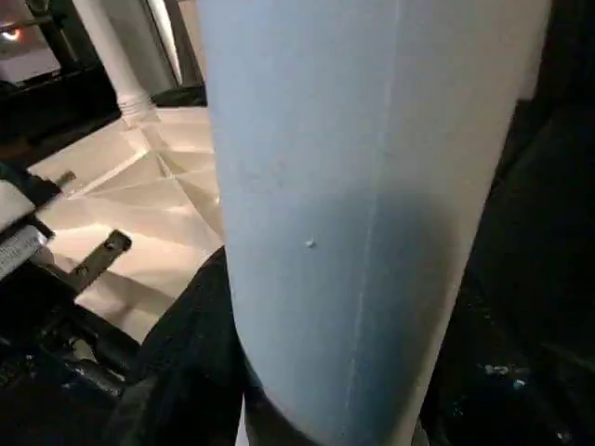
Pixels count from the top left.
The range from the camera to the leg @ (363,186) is 0.049 m.
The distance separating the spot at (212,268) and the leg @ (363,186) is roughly 0.048 m.
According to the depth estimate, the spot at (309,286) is 0.057 m from the camera.
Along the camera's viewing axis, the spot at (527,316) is 0.277 m out.
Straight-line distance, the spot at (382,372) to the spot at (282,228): 0.032 m.
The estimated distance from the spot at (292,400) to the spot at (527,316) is 0.273 m.
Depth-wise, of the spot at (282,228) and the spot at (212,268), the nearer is the spot at (282,228).
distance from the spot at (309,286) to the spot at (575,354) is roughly 0.275 m
